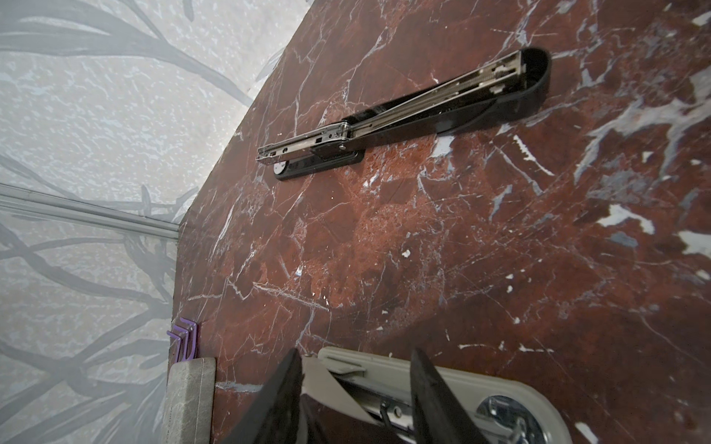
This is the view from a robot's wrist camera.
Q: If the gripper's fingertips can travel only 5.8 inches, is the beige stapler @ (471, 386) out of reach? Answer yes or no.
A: no
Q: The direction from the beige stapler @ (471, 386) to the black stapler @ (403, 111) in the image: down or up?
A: up
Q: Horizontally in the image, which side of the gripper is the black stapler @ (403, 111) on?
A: right
